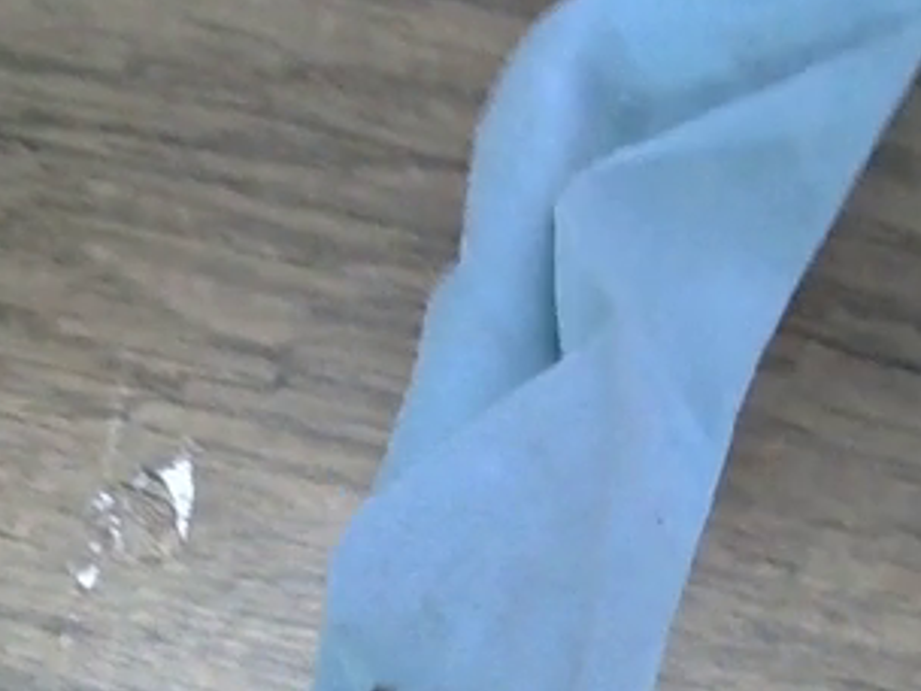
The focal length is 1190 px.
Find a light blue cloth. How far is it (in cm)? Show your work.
Pixel: (683, 128)
Opposite edges: (424, 330), (724, 462)
Size in pixels = √((724 - 424)² + (462 - 330)²) = 328 px
Actual size ≈ 4.0 cm
Depth = focal length · actual size / size in pixels = 1190 · 4.0 / 328 = 14.5 cm
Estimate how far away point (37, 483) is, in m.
0.160
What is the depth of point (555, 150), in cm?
14.0
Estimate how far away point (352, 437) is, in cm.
15.5
